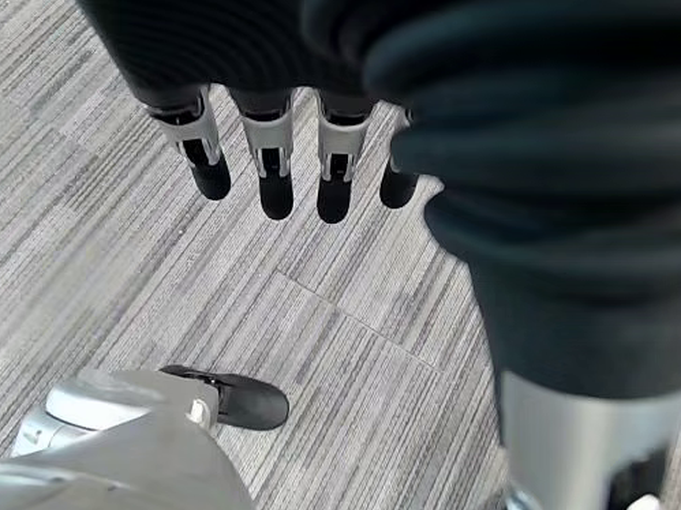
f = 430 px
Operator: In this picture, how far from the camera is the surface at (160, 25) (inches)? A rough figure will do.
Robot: 3 inches
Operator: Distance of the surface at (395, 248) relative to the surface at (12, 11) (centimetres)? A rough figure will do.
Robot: 68 centimetres
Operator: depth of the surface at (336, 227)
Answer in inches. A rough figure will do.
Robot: 25 inches
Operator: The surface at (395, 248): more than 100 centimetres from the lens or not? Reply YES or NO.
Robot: NO
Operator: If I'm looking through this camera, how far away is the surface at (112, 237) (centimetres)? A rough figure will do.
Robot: 57 centimetres
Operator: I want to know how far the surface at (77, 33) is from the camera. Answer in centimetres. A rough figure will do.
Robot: 64 centimetres
